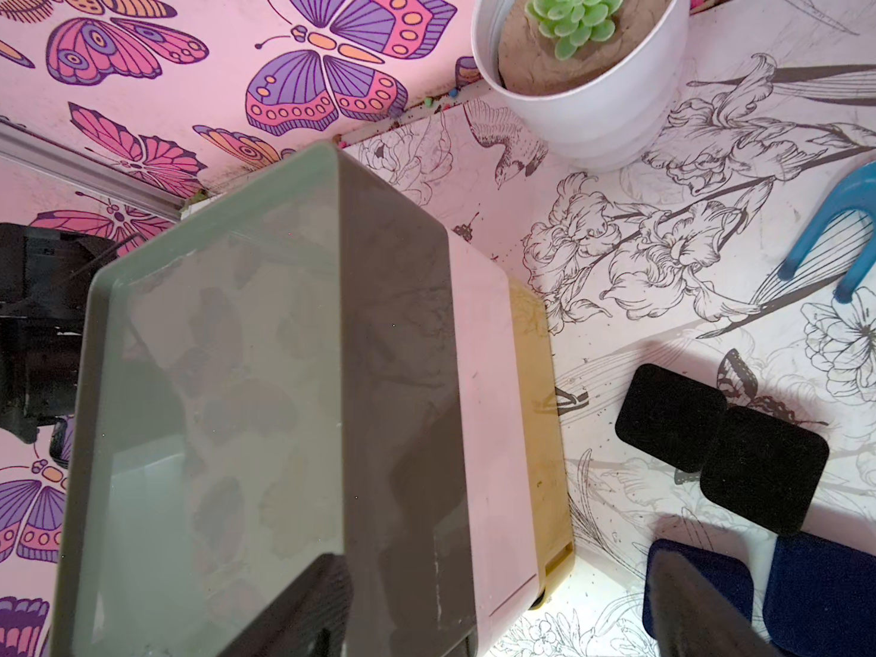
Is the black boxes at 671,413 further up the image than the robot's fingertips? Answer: Yes.
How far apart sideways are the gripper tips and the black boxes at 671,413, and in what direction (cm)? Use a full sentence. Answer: To line the gripper up with the black boxes at 671,413, it needs to move 11.0 cm to the right.
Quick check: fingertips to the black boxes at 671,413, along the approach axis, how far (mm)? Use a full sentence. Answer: The black boxes at 671,413 lies ahead of the gripper tips, along the gripper axis, by 153 mm.
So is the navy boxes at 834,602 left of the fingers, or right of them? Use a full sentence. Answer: With the gripper as reference, the navy boxes at 834,602 sits to the right.
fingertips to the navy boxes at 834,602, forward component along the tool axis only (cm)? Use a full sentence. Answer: Measured along the approach axis, the fingertips are short of the navy boxes at 834,602 by 7.5 cm.
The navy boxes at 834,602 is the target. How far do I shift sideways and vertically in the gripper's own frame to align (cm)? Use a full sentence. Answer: The in-plane displacement from the gripper axis to the navy boxes at 834,602 amounts to 17.8 cm to the right and 12.0 cm down.
